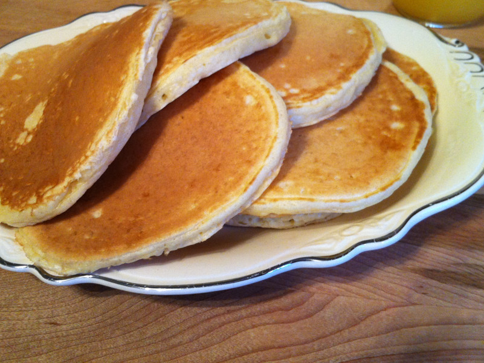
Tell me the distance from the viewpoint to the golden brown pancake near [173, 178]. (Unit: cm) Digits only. 26.1
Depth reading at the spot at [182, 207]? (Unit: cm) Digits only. 25.0
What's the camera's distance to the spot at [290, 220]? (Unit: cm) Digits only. 26.6
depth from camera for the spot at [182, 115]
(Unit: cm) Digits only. 28.0
